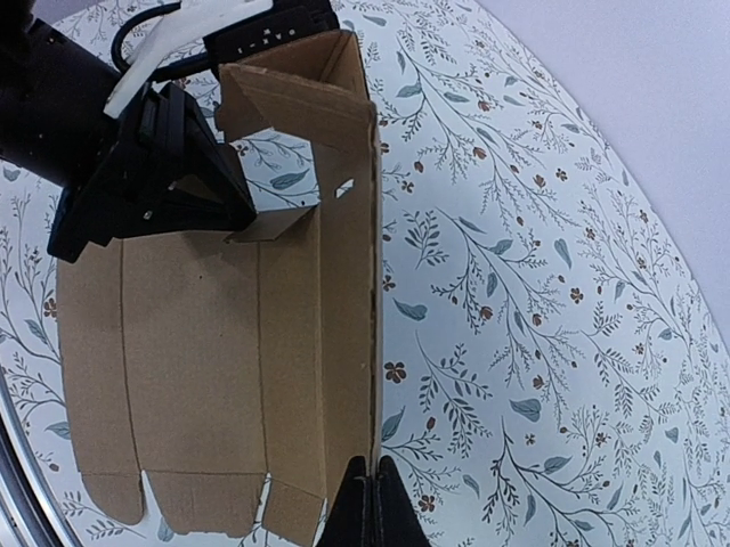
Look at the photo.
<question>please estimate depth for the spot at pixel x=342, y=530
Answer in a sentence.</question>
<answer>The camera sees the spot at pixel x=342, y=530 at a depth of 6.3 centimeters.</answer>
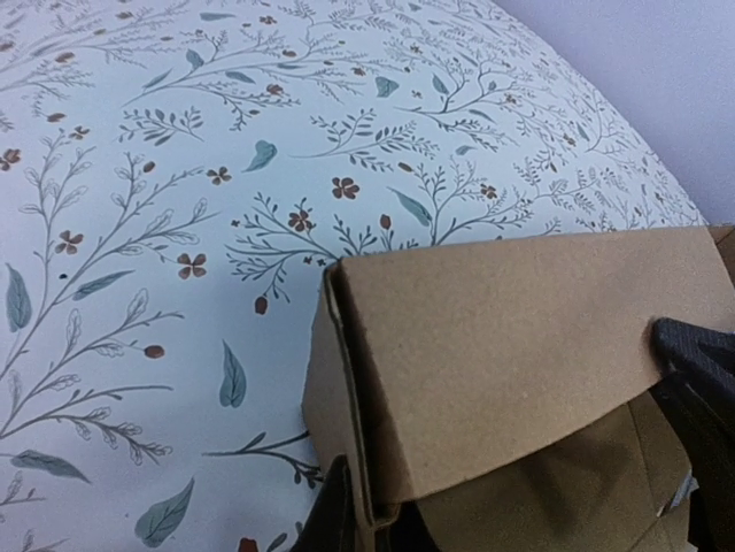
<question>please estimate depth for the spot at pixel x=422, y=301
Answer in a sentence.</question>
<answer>The camera sees the spot at pixel x=422, y=301 at a depth of 7.8 centimeters.</answer>
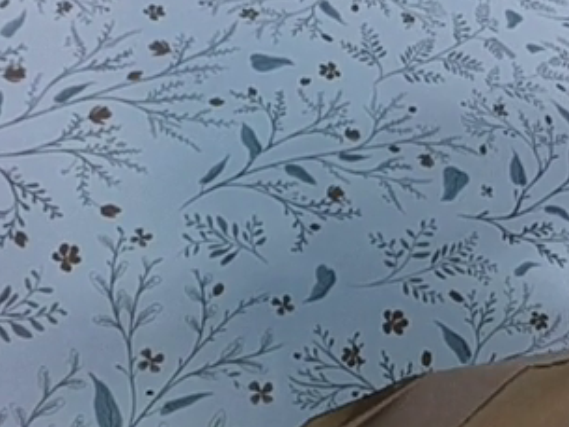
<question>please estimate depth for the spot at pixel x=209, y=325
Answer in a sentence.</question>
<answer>The camera sees the spot at pixel x=209, y=325 at a depth of 35.2 centimeters.</answer>
